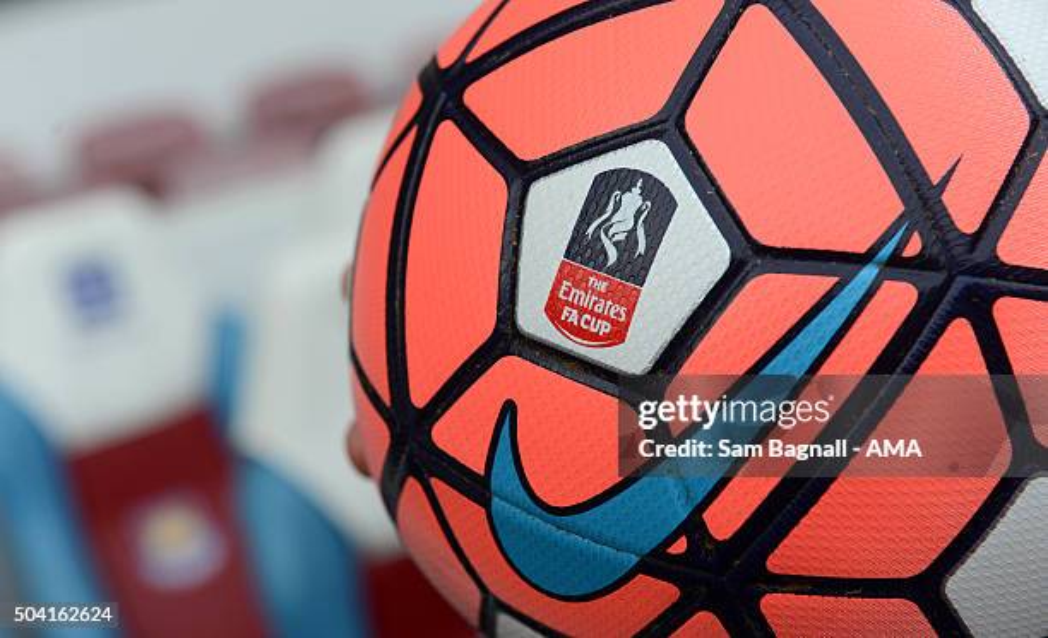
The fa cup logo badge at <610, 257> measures 1.9 centimetres across.
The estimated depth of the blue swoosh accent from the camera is 43.5 centimetres.
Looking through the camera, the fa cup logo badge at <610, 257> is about 42.8 centimetres away.
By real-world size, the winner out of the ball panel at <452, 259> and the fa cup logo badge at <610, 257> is the ball panel.
